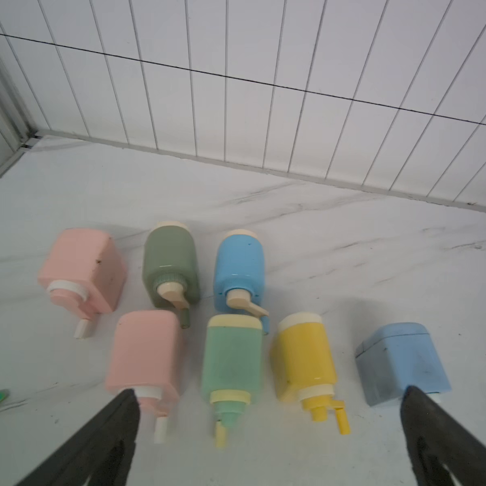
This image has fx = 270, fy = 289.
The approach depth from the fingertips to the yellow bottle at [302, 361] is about 11 cm.
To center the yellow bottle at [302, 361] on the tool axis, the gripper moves 4 cm right and 11 cm down.
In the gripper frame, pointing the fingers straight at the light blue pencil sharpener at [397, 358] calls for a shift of 13 cm right and 12 cm down.
